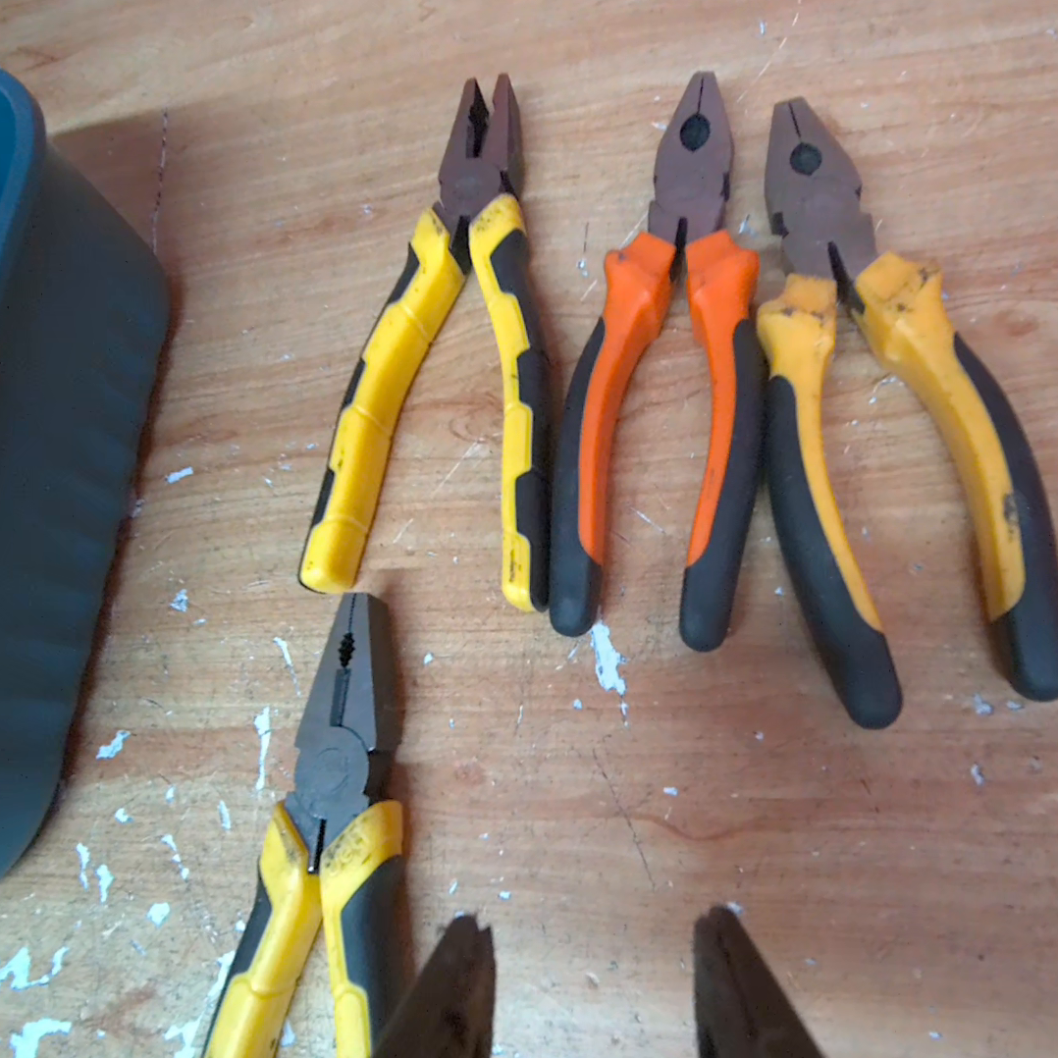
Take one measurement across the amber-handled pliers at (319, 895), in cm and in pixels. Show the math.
True span ~ 3.8 cm
Edges: (258, 878), (405, 920)
Apparent span = sqrt((405 - 258)**2 + (920 - 878)**2) = 153 px
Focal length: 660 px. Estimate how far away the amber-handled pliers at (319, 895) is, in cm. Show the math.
Distance from the camera = focal length * true span / apparent span = 660 * 3.8 / 153 = 16.4 cm
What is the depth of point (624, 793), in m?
0.167
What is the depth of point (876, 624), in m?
0.152
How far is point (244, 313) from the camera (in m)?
0.240
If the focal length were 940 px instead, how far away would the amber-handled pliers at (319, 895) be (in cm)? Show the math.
Distance from the camera = focal length * true span / apparent span = 940 * 3.8 / 153 = 23.3 cm
